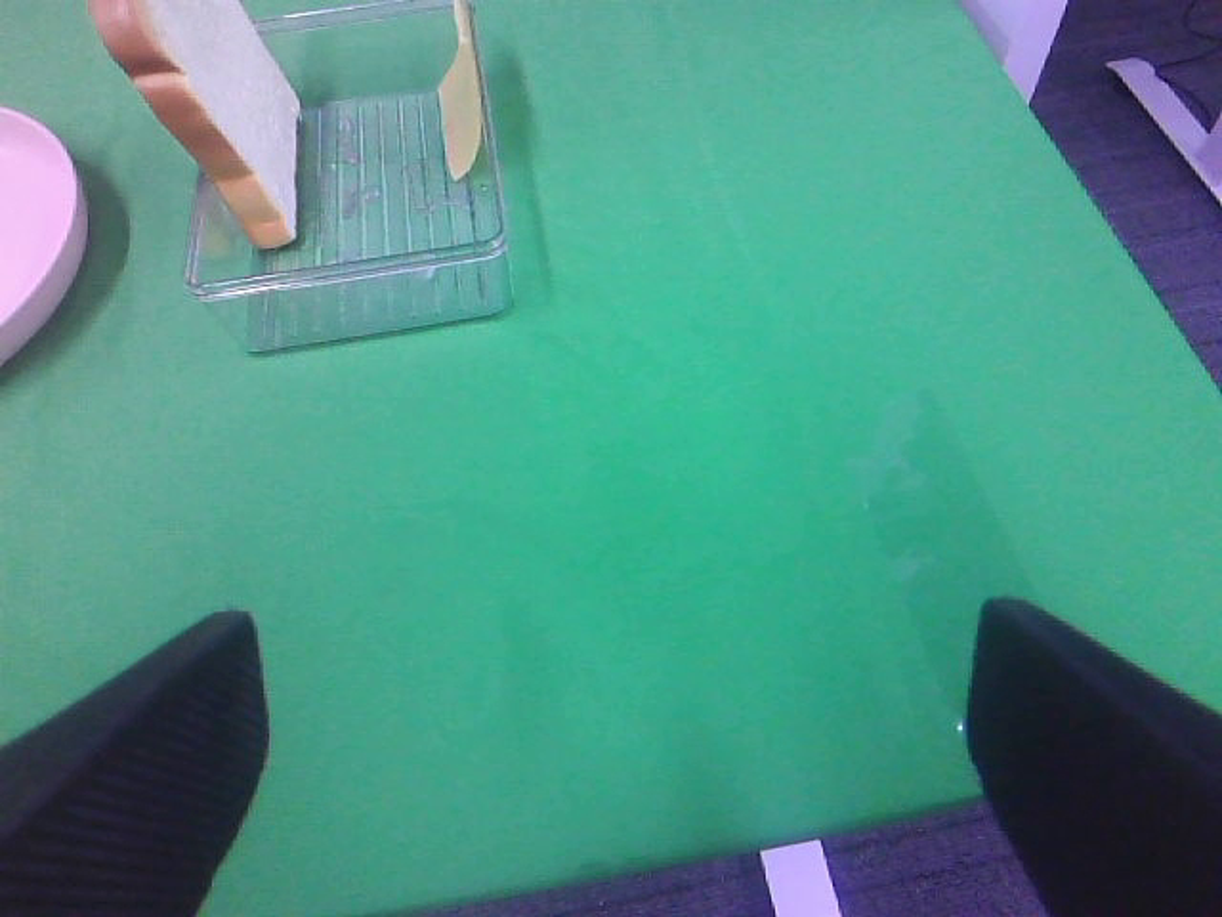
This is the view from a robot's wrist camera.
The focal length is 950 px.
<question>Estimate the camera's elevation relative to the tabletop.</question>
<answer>32.3 cm</answer>
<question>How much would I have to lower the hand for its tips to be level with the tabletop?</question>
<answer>20.7 cm</answer>
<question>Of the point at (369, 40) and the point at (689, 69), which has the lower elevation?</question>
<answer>The point at (689, 69)</answer>
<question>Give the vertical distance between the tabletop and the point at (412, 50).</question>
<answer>1.7 cm</answer>
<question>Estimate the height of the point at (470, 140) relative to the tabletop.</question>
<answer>2.1 cm</answer>
